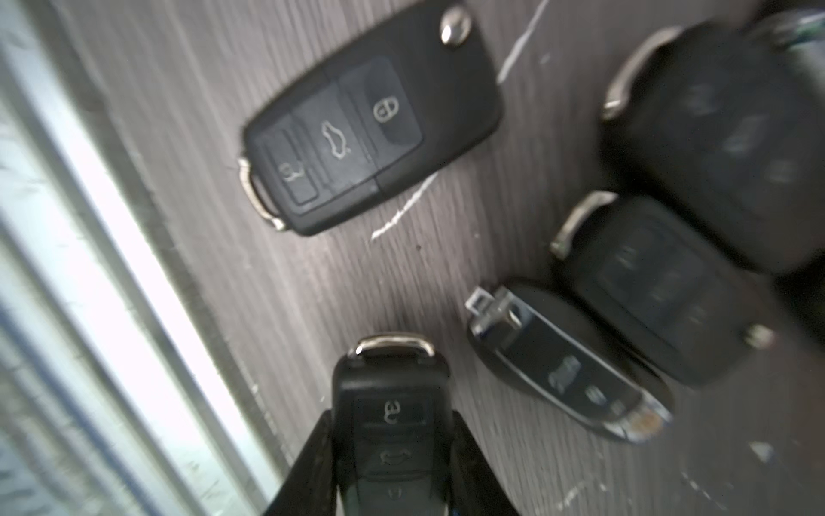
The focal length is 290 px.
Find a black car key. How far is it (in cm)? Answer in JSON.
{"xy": [399, 102], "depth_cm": 6.6}
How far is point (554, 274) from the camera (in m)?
0.085
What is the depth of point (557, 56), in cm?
7.6
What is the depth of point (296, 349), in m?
0.106
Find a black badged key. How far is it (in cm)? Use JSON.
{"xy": [391, 402], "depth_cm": 7.5}
